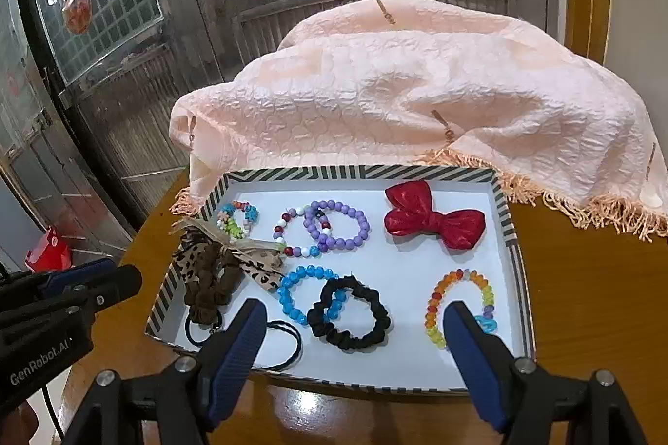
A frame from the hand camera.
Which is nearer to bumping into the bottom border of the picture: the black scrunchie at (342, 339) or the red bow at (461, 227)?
The black scrunchie.
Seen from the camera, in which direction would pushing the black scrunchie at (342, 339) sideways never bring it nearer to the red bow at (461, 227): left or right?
Left.
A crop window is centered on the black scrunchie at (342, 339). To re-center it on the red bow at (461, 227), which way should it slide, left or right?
Right.
